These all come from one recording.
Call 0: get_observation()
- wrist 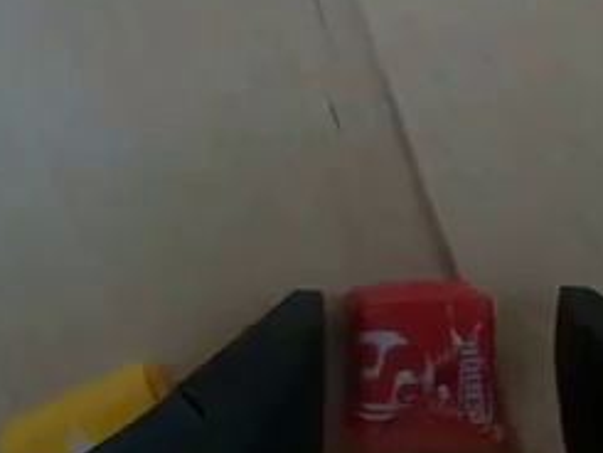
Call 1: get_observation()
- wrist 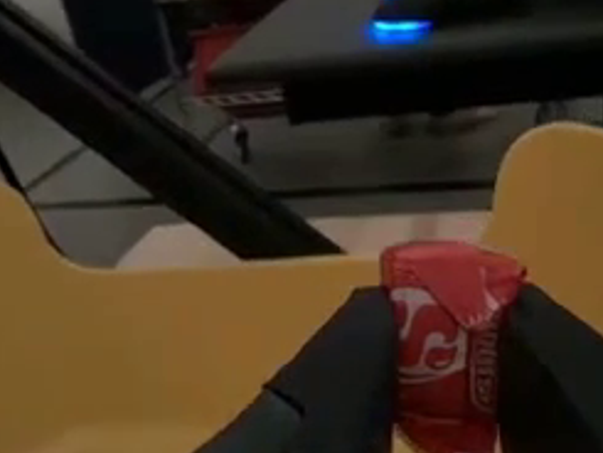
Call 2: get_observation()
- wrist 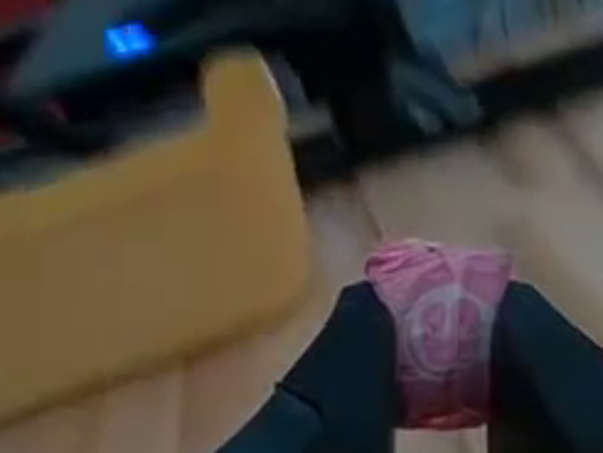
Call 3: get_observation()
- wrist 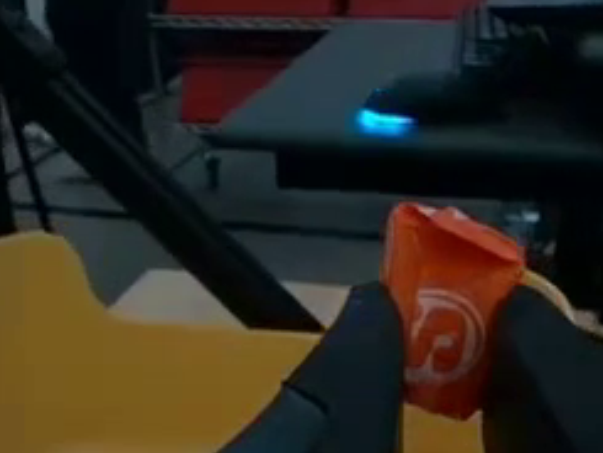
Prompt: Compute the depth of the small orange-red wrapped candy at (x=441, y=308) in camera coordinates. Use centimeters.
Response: about 9.5 cm

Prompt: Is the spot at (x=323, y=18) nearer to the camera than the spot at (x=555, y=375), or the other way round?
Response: the spot at (x=555, y=375)

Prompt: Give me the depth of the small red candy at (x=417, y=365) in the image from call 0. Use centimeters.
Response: about 10.2 cm

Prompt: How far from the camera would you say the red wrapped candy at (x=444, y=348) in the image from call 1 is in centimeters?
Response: about 9.7 cm

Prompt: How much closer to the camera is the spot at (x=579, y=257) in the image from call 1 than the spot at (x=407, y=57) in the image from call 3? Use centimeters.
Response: 71.1 cm

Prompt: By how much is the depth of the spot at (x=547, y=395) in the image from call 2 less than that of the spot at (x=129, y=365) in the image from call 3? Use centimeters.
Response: 32.9 cm

